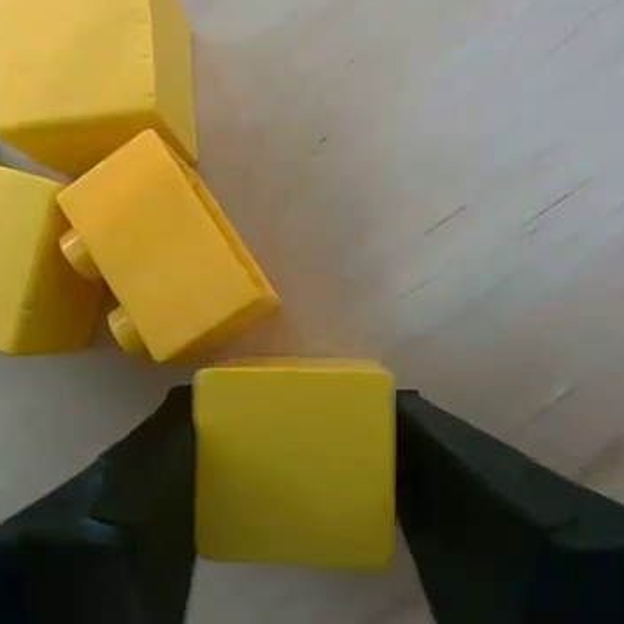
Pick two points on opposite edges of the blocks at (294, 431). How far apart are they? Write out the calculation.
True span ≈ 3.0 cm
Opposite edges: (294, 360), (294, 565)
Apparent span = 565 − 360 = 205 px
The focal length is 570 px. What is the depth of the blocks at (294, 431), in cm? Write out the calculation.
Distance from the camera = focal length × true span / apparent span = 570 × 3.0 / 205 = 8.3 cm
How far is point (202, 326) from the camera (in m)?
0.087
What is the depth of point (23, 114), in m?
0.093
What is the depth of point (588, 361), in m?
0.107
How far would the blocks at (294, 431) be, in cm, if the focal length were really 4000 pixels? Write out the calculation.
Distance from the camera = focal length × true span / apparent span = 4000 × 3.0 / 205 = 58.5 cm
